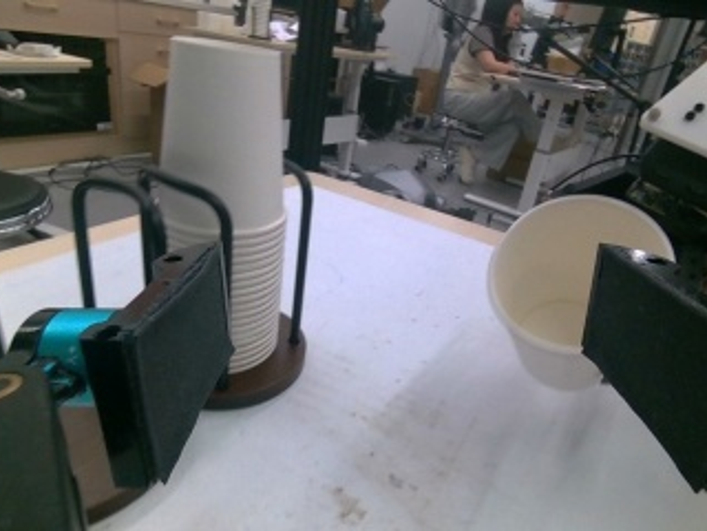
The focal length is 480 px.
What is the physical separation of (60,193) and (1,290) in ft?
6.975

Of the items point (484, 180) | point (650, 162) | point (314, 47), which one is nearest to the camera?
point (650, 162)

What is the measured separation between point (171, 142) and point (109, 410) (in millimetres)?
205

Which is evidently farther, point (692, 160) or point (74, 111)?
point (74, 111)

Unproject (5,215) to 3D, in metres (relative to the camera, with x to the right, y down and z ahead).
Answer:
(-0.699, -0.100, 0.973)

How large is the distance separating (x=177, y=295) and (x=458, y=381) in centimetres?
28.8

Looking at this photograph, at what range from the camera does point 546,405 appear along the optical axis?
328 millimetres

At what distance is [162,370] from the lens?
7.4 cm

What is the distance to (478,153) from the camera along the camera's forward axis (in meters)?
3.217

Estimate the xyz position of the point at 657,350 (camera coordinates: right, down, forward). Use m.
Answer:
(0.052, 0.015, 0.081)

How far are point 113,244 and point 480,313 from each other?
0.344 m

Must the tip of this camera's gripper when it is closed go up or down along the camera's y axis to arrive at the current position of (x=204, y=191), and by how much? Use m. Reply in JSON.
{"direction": "up", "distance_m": 0.043}

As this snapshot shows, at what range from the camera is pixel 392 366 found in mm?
344

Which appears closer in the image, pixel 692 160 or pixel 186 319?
pixel 186 319

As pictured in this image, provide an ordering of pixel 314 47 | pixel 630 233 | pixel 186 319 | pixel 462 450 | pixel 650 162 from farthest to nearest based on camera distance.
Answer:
pixel 314 47
pixel 462 450
pixel 650 162
pixel 630 233
pixel 186 319

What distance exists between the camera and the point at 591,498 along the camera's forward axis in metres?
0.261

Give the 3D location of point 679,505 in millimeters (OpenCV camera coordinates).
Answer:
(185, 136, 265)

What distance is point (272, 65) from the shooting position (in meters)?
0.242

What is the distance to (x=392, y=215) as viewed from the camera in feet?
2.069

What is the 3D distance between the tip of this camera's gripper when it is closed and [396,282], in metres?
0.351

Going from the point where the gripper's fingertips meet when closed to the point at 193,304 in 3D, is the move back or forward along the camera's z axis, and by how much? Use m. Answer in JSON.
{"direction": "back", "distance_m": 0.028}

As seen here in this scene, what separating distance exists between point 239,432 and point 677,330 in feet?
0.792

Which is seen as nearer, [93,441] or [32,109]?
[93,441]

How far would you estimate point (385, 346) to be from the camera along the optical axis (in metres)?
0.365

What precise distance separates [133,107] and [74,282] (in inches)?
104.03

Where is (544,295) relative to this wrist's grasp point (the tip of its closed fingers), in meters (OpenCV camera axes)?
(0.087, 0.008, 0.133)

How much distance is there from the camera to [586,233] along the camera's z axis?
8.96 inches
